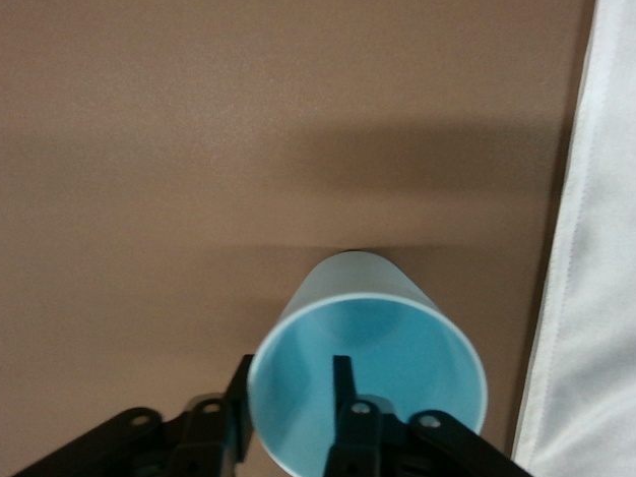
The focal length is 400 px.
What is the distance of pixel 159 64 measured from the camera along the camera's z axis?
0.18 metres

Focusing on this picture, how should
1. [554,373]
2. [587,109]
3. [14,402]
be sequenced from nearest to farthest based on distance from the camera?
[587,109], [554,373], [14,402]

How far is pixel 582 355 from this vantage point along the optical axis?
0.20m

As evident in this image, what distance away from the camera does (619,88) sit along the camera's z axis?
0.17 m

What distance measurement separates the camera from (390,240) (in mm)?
194

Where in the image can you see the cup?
(373,302)

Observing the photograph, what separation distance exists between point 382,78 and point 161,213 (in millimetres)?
125

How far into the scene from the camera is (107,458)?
3.76 inches

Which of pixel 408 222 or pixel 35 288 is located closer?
pixel 408 222

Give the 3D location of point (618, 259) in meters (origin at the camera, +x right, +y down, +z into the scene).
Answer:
(0.145, 0.010, 0.188)

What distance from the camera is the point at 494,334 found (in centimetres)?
20.2

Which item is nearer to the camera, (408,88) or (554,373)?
(408,88)

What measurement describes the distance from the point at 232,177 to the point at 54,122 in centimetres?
9.1

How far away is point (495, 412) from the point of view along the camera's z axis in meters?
0.21

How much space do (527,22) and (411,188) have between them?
8.4 cm

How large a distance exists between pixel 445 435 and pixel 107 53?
8.10 inches

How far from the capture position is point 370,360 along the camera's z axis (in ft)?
0.63

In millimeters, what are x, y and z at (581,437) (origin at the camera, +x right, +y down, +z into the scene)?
(145, 110, 213)
